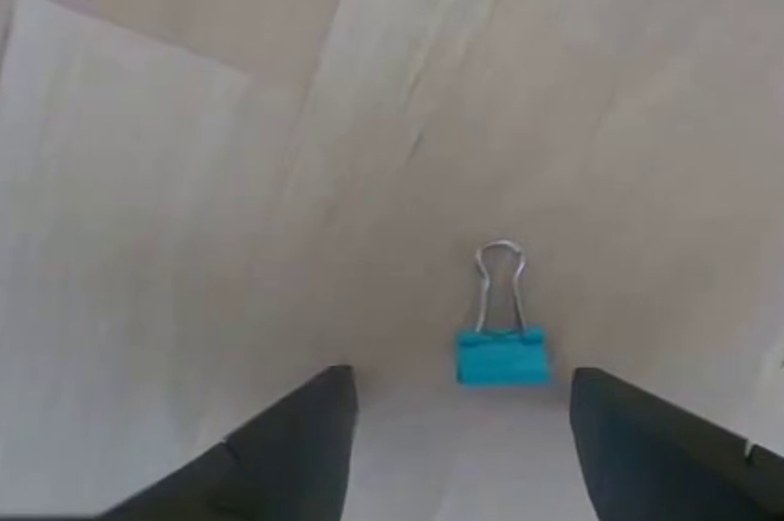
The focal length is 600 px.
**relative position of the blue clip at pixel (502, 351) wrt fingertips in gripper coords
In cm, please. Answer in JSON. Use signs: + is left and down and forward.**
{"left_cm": -0.9, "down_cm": -0.9, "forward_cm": -0.1}

